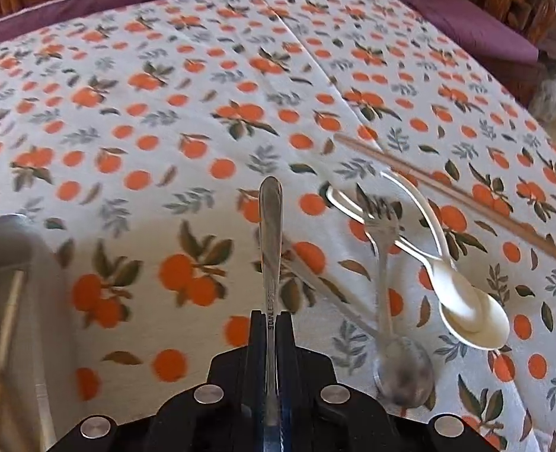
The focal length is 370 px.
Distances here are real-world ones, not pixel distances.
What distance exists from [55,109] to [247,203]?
251 mm

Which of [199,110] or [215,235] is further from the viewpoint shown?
[199,110]

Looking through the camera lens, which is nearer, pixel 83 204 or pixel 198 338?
pixel 198 338

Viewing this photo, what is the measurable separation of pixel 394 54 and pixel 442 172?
0.230 metres

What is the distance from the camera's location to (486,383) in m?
0.206

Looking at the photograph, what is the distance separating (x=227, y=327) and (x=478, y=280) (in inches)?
7.63

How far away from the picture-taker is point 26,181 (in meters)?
0.271

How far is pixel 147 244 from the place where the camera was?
0.812ft

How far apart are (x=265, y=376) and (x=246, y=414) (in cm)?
1.4

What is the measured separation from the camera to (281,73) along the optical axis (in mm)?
388

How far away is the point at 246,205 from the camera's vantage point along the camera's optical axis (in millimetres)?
276

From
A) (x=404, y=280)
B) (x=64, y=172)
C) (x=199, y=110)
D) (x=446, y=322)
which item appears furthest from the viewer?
(x=199, y=110)

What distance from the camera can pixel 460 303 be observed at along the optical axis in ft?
0.716

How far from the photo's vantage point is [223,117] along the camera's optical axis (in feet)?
1.091

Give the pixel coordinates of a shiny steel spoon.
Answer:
[269, 244]

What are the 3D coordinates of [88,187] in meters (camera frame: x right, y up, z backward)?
(-0.157, 0.033, -0.272)

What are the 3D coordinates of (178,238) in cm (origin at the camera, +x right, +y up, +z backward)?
(-7.1, -0.9, -25.3)

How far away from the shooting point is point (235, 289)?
23.5 cm
